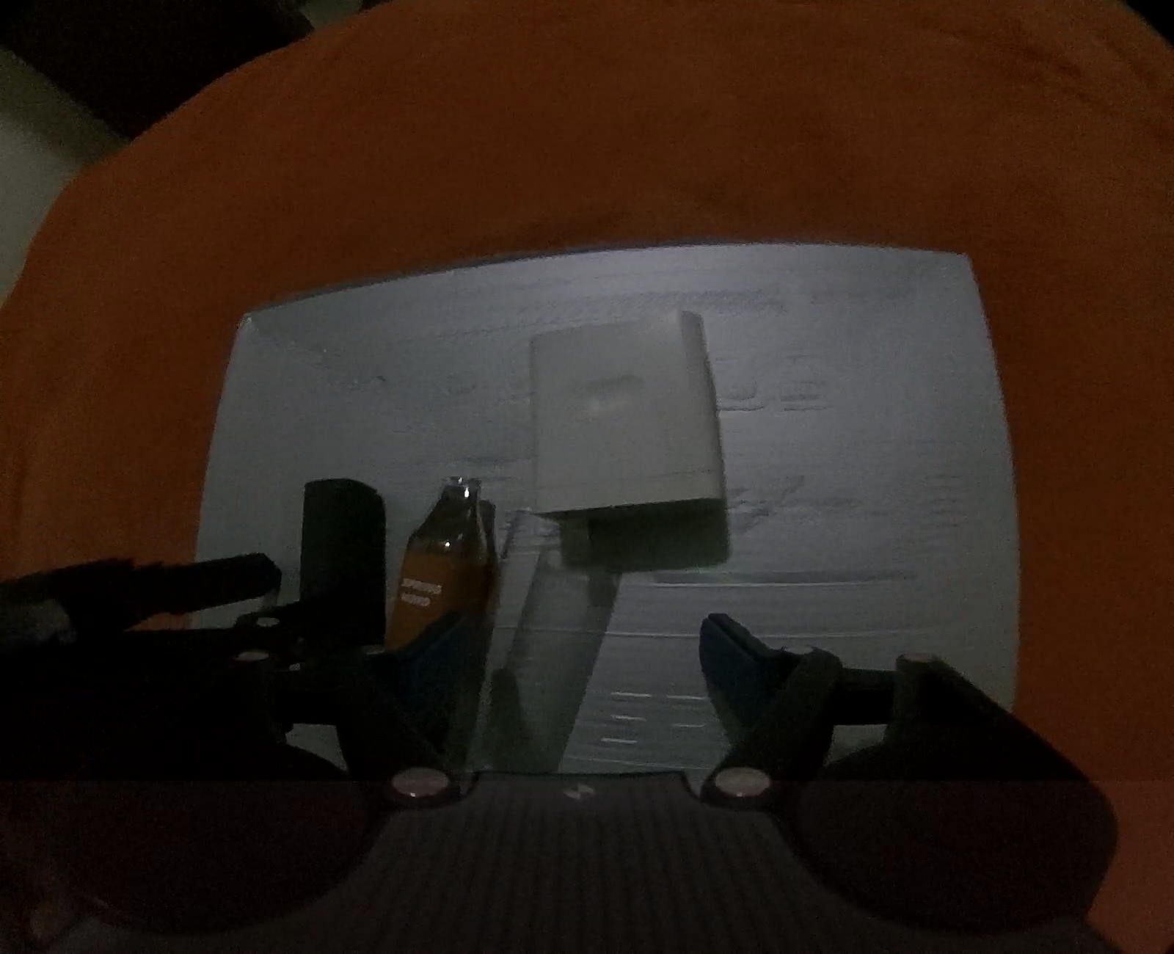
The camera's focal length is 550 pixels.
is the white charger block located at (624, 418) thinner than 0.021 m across no
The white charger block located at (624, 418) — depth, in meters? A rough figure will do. 0.15 m
